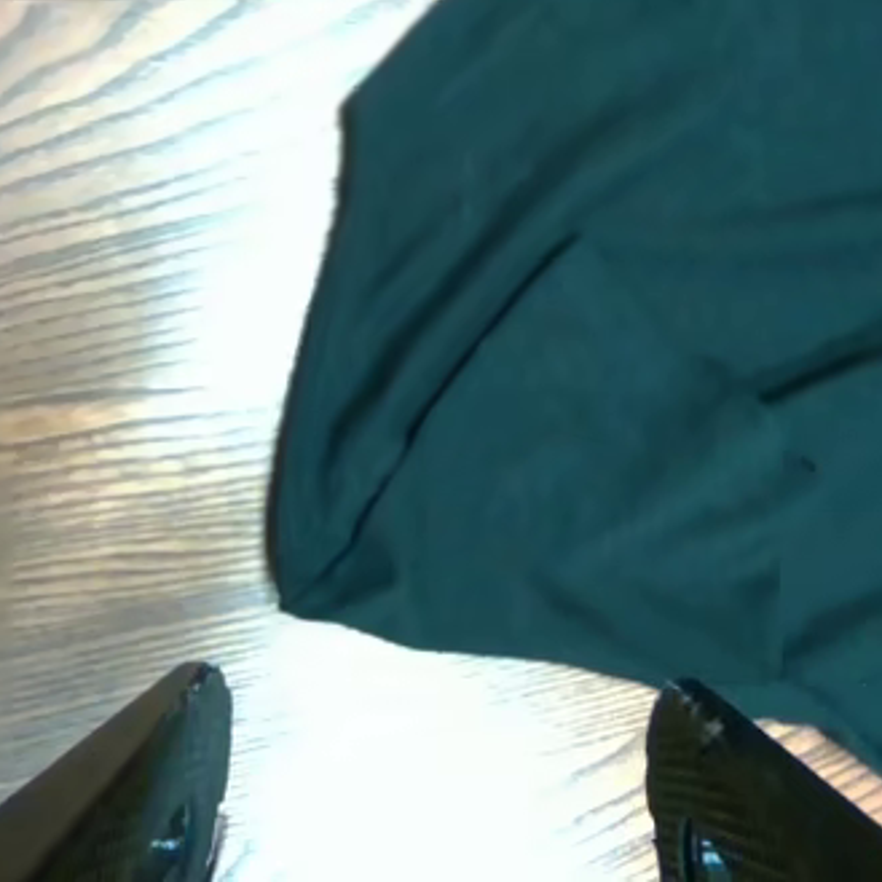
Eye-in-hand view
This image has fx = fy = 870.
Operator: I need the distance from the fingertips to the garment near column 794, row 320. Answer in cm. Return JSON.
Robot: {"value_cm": 30.2}
